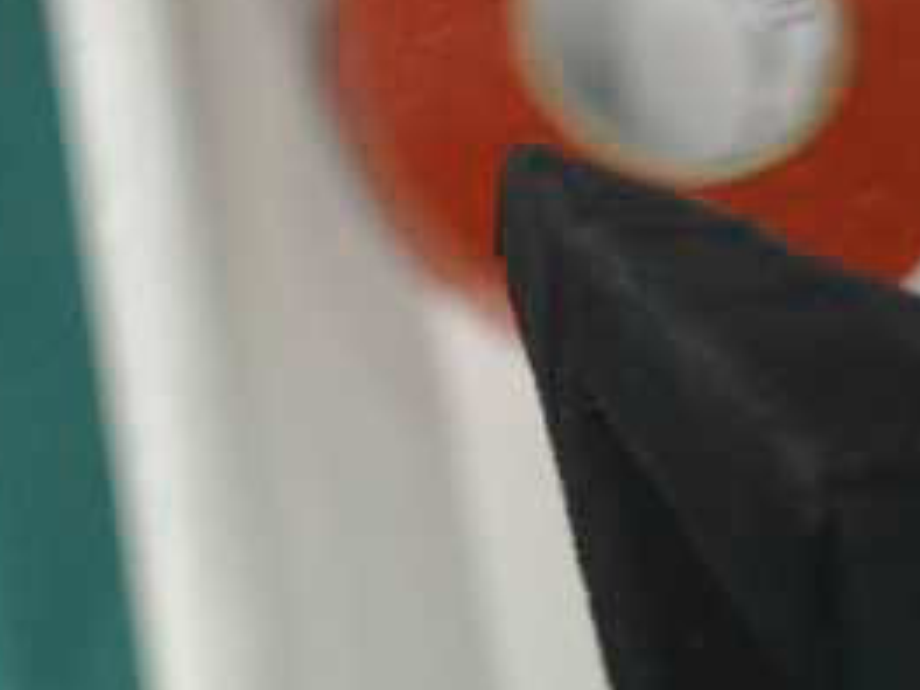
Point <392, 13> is 2.0 cm above the work surface.
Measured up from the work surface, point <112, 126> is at 3.9 cm.
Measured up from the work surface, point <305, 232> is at 0.0 cm.
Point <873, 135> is 2.1 cm above the work surface.
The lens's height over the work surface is 25.0 cm.
